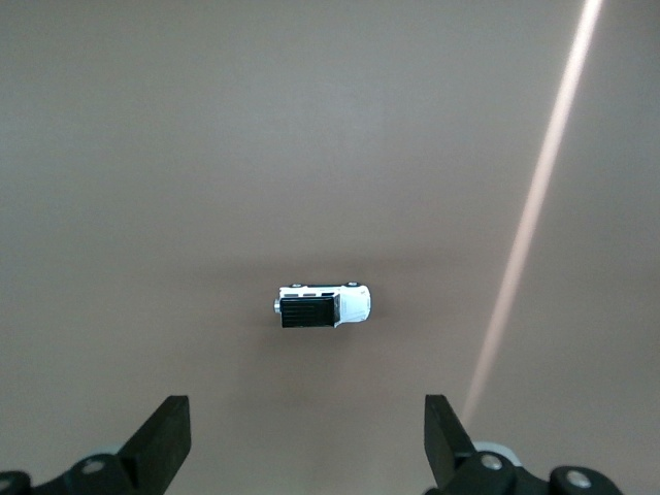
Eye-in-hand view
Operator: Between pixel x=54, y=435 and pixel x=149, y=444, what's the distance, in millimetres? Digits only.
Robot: 660
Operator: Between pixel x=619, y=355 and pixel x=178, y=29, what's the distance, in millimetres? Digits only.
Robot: 766
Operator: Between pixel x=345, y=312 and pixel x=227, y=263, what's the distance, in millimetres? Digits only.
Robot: 181
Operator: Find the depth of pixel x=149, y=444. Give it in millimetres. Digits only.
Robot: 120
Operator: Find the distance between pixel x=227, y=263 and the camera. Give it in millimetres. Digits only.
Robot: 564
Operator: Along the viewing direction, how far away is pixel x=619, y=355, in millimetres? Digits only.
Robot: 589
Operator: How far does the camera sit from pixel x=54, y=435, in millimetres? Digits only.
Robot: 613
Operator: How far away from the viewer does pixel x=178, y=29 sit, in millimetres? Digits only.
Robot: 507
